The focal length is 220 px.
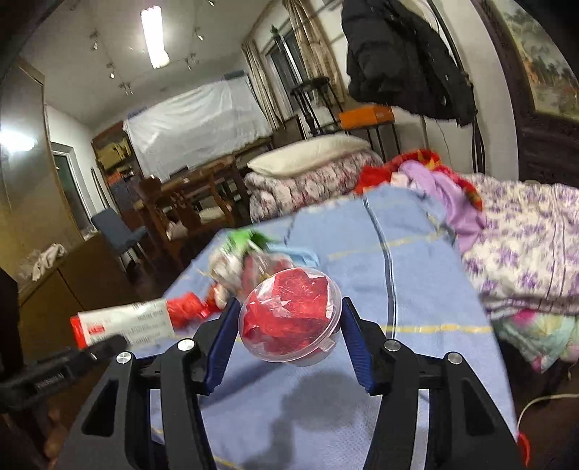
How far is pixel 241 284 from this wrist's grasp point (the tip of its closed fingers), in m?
0.130

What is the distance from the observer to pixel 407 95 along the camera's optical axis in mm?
612

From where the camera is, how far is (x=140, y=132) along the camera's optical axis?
2.278 metres

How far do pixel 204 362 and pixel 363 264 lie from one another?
0.239 m

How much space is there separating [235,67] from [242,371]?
3.802 meters

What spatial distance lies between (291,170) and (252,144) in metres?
2.335

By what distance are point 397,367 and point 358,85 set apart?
0.953m

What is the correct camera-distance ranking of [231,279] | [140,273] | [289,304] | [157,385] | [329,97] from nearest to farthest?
[157,385]
[289,304]
[231,279]
[329,97]
[140,273]

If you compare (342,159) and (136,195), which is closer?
(342,159)

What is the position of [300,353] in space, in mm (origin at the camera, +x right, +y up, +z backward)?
(5, -52, -100)

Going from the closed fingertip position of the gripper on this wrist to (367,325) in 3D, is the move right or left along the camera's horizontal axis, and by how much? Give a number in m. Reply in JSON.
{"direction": "right", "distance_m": 0.032}

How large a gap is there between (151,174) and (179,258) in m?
2.148

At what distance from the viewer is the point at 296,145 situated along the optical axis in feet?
4.008

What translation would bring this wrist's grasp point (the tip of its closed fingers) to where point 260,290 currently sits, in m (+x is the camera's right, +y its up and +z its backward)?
(-0.018, 0.012, 0.007)

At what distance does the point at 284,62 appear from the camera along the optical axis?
208.7 cm

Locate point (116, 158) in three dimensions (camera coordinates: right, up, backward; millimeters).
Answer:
(-2515, 1274, -2288)

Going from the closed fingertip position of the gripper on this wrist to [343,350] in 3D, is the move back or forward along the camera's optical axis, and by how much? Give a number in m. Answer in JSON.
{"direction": "forward", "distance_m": 0.050}

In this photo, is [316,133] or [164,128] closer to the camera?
[316,133]

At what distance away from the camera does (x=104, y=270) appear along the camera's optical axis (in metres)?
0.930

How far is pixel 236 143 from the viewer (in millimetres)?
2952

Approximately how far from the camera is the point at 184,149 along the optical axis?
8.720 feet

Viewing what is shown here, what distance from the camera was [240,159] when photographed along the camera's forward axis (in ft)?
10.140

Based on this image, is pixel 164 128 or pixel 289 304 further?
pixel 164 128

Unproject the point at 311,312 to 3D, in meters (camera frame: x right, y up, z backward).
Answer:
(0.010, -0.033, -0.107)

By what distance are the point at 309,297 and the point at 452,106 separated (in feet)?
3.361

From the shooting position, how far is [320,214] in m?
0.474

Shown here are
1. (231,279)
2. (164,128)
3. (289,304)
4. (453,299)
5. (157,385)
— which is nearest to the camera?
(157,385)
